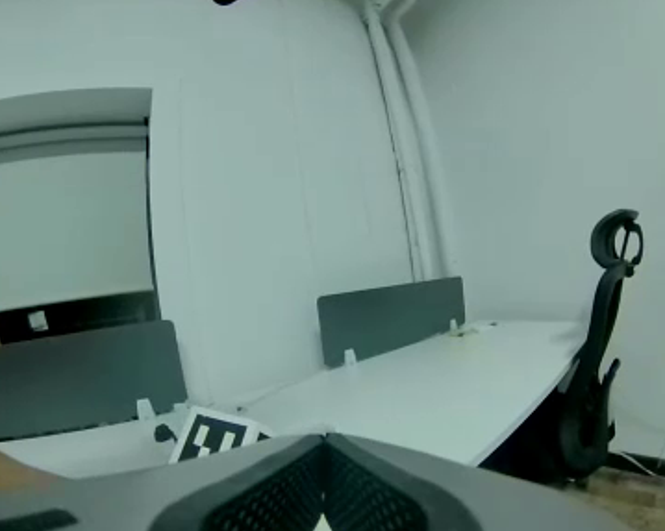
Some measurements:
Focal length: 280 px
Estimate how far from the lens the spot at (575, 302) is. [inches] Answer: 39.6 in
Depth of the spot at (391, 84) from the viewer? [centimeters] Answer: 139.3 cm
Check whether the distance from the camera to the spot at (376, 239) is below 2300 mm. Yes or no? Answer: yes
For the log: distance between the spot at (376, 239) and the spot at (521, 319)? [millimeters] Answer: 813 mm
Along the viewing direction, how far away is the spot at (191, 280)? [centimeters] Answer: 77.2 cm
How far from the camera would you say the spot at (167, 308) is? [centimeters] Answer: 71.7 cm
